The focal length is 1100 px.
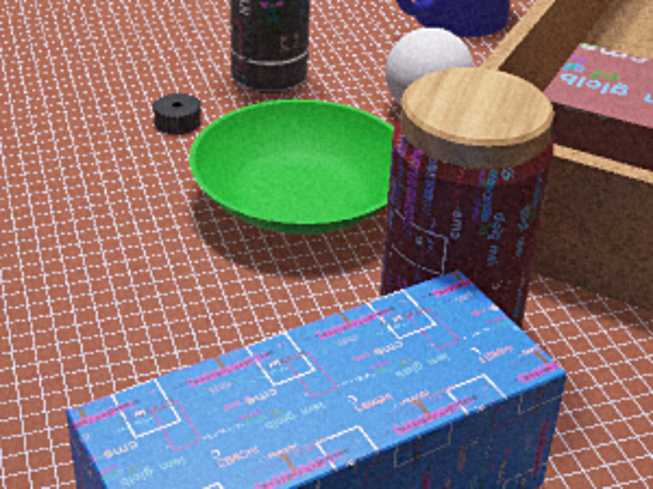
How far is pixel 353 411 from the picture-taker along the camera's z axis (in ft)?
1.381

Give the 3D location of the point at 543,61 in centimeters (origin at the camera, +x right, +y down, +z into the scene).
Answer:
(13.9, -11.8, 71.5)

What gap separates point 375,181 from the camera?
2.110ft

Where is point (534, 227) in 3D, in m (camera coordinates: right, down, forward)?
(0.092, -0.008, 0.499)

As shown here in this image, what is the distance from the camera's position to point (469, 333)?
458 mm

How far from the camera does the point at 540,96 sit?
488 millimetres

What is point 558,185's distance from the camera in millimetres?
560

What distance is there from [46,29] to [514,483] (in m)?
0.508

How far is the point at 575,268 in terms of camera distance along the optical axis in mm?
583

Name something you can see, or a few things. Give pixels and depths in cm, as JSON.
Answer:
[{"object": "gear", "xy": [177, 114], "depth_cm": 68.8}]

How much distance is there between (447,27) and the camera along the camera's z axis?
809 millimetres

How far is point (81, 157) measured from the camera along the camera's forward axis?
0.669m
